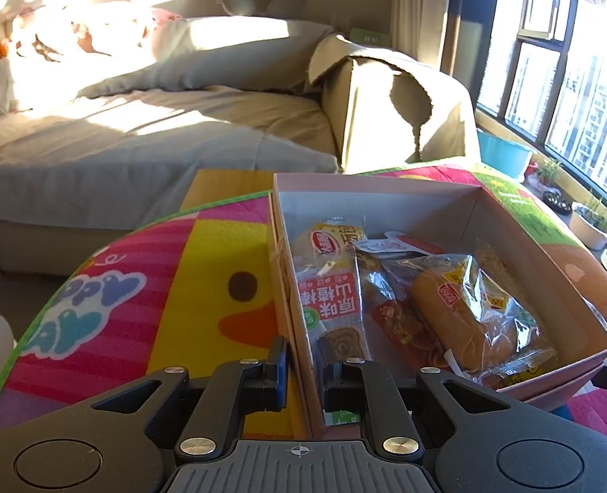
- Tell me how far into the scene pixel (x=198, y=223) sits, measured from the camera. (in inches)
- approx. 12 inches
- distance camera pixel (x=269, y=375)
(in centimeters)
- approx. 10 centimeters
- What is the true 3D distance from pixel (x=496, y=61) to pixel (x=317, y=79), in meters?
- approx. 3.16 meters
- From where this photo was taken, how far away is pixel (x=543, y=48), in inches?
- approx. 81 inches
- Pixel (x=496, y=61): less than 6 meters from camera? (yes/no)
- yes
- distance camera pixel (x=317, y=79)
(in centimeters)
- approx. 85 centimeters
